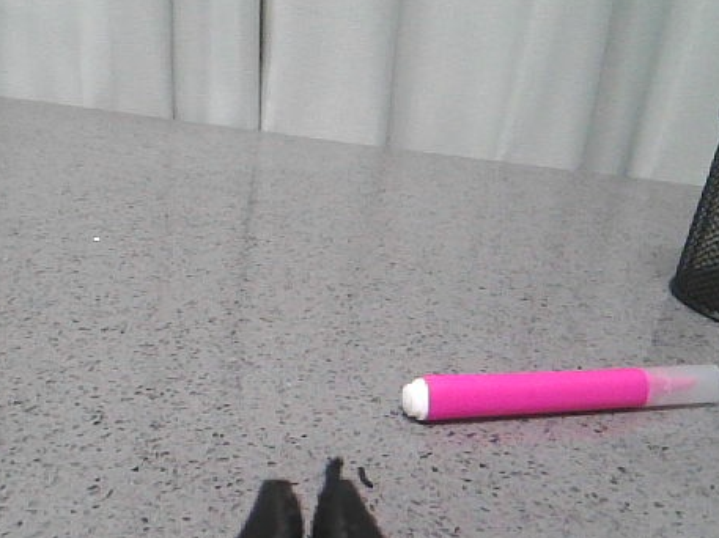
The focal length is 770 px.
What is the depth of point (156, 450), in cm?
24.6
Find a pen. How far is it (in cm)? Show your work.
Pixel: (496, 394)
Edge pixels: (561, 371), (563, 411)
Size in pixels = √((563 - 561)² + (411 - 371)²) = 40 px
Actual size ≈ 1.5 cm
Depth = focal length · actual size / size in pixels = 770 · 1.5 / 40 = 28.9 cm
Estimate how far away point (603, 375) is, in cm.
29.4
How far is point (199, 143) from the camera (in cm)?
57.4
